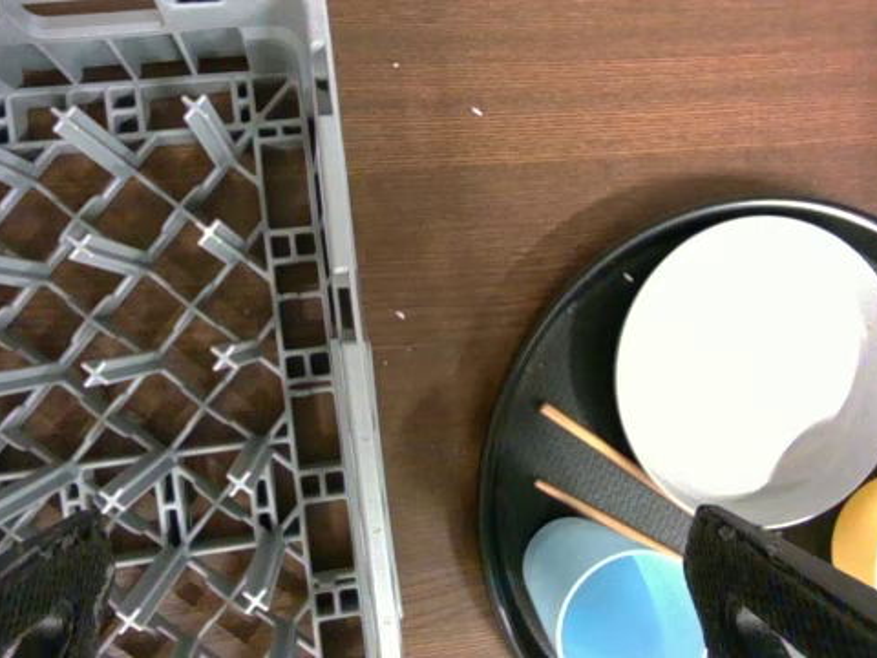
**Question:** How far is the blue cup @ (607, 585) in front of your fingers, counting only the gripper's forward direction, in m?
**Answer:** 0.156

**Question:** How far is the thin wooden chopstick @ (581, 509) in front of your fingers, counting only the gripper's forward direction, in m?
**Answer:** 0.202

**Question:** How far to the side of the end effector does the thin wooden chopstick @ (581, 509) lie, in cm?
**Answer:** right by 10.7

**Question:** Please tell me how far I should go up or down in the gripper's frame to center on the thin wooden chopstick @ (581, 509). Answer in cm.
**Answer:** down by 18.1

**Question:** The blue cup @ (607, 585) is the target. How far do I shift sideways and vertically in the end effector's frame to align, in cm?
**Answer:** right by 11.1, down by 19.3

